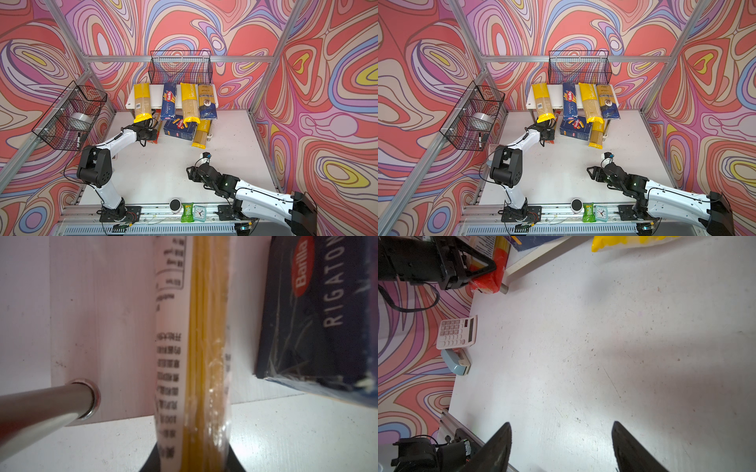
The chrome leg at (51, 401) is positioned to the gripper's left.
